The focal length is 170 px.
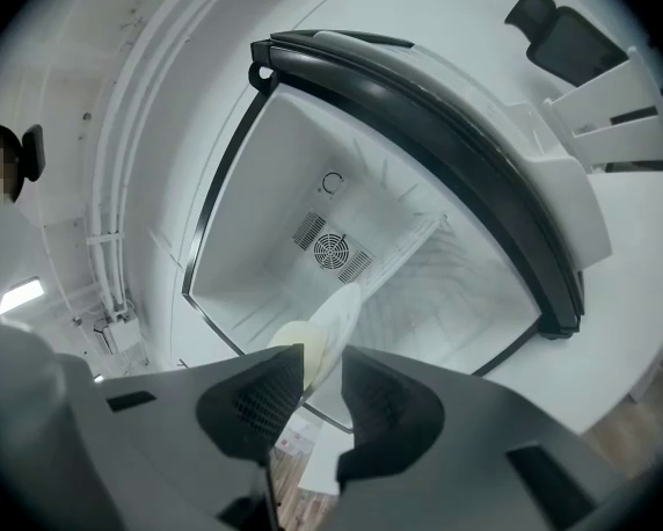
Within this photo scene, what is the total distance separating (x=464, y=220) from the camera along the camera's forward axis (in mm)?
142

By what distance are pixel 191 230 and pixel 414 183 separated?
5.094 ft

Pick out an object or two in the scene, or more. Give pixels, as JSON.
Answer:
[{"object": "plate", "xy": [332, 324]}]

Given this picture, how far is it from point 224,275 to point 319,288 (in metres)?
0.224

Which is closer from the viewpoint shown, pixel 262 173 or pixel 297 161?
pixel 262 173

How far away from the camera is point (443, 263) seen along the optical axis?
1.109ft

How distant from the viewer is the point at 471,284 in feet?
0.902

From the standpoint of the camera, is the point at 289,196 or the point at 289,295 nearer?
the point at 289,196

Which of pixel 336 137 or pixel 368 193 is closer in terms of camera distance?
pixel 336 137

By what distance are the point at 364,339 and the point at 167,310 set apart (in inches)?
95.78

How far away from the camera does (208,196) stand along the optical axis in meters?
0.201

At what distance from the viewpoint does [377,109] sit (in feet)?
0.344

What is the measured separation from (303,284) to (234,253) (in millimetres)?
191

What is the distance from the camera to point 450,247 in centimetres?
28.8

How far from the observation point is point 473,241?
0.163m

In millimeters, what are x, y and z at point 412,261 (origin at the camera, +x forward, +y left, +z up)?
(357, -173, 8)

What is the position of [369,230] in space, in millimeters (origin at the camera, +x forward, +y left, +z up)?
(362, -80, 75)

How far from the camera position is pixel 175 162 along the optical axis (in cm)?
101.5
